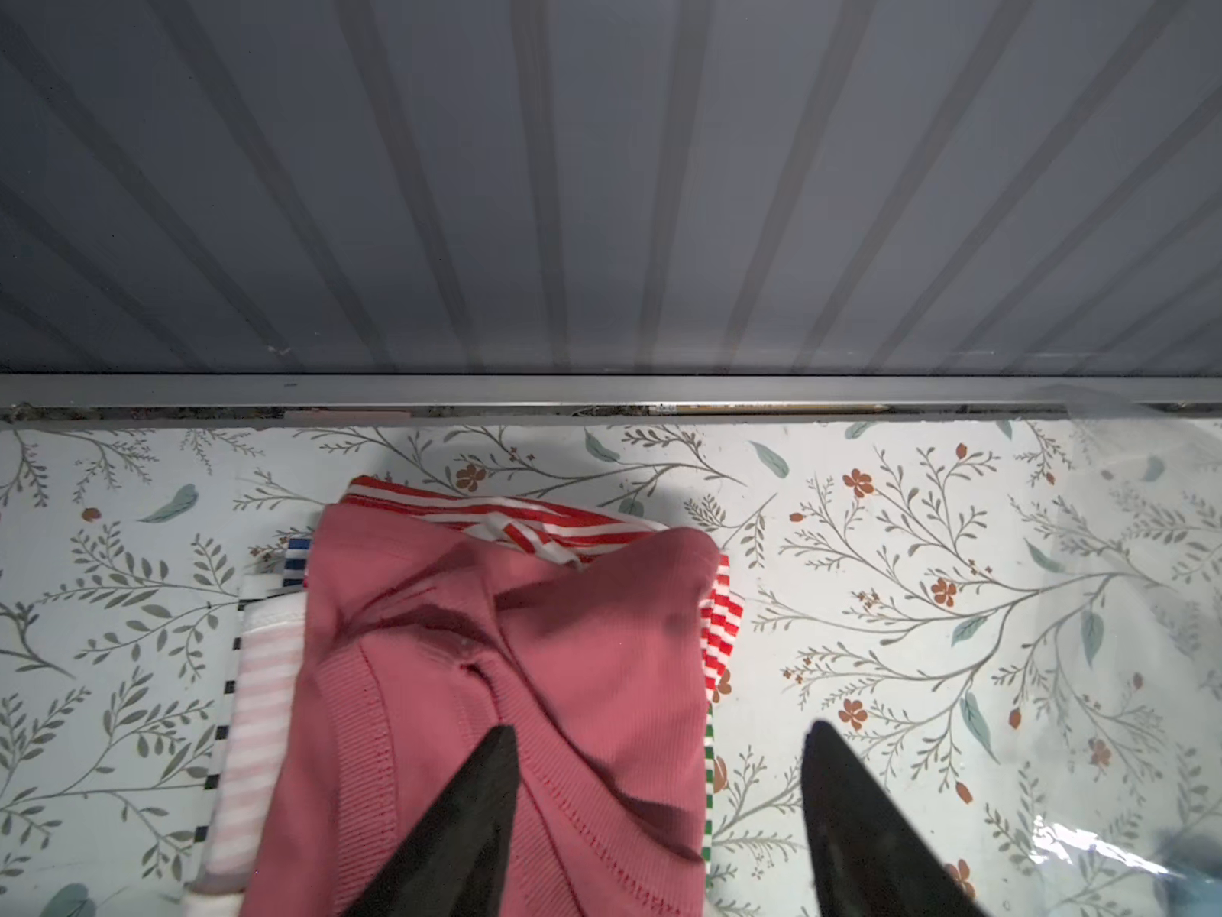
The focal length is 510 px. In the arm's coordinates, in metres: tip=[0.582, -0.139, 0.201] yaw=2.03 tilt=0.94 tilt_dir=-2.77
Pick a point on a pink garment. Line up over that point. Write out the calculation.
Pink garment: at (460, 638)
Where the gripper would land: (622, 743)
Error right in the image ≈ -0.065 m
Error up in the image ≈ 0.034 m
Image right, in the arm's axes = (cos(yaw), sin(yaw)) = (cos(2.03), sin(2.03)) = (-0.443, 0.896)
Image up, in the arm's axes = (-sin(yaw), cos(yaw)) = (-0.896, -0.443)
Move = error right × image right + error up × image up = -0.065 × (-0.443, 0.896) + 0.034 × (-0.896, -0.443) = (-0.002, -0.073) m
Target = tip + move = (0.582, -0.139) + (-0.002, -0.073) = (0.580, -0.212) m
Length of the move = √((-0.002)² + (-0.073)²) = 0.073 m
Already lined up (within 0.02 m)? 0.073 ≥ 0.02, so no
